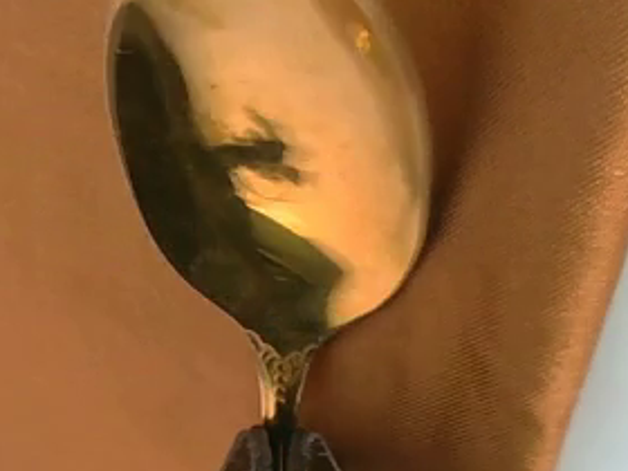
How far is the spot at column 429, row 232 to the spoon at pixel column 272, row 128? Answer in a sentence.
From the spot at column 429, row 232 to the spoon at pixel column 272, row 128 it is 30 mm.
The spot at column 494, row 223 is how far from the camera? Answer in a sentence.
The spot at column 494, row 223 sits 120 mm from the camera.
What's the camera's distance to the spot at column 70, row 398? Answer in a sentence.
The spot at column 70, row 398 has a depth from the camera of 168 mm.
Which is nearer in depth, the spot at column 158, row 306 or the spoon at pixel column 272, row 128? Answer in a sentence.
Out of the spot at column 158, row 306 and the spoon at pixel column 272, row 128, closest to the camera is the spoon at pixel column 272, row 128.
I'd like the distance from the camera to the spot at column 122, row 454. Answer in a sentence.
Looking through the camera, the spot at column 122, row 454 is about 167 mm away.
